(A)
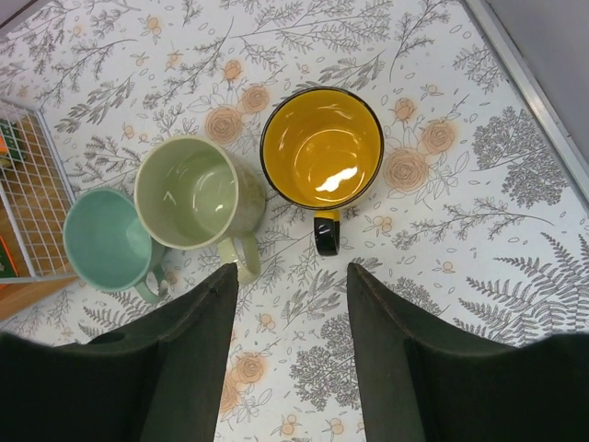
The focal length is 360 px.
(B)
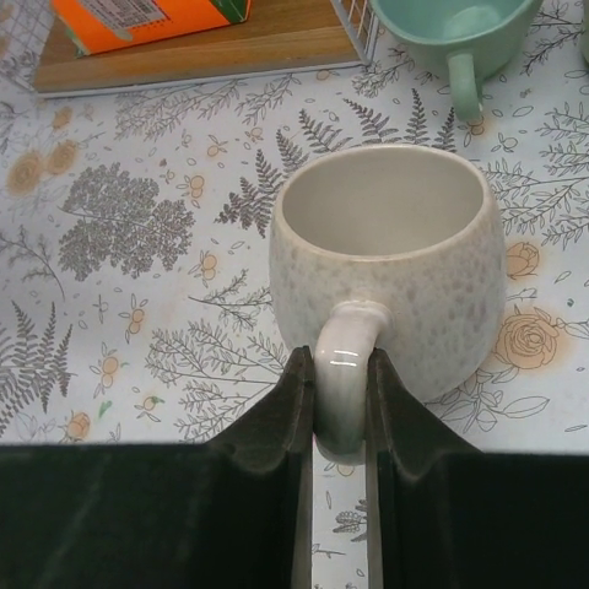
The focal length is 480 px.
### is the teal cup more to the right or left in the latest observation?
right

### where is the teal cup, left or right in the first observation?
left

